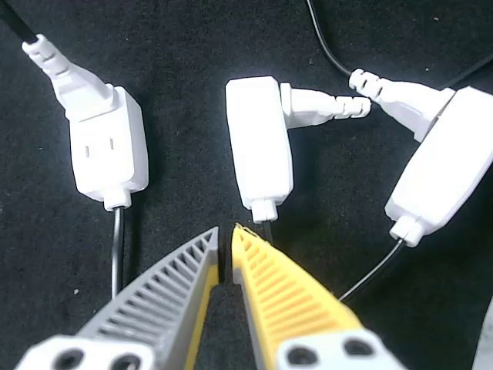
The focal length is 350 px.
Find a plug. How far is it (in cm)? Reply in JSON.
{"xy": [108, 148], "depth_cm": 15.2}
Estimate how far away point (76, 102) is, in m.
0.147
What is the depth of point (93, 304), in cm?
15.5
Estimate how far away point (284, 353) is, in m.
0.072
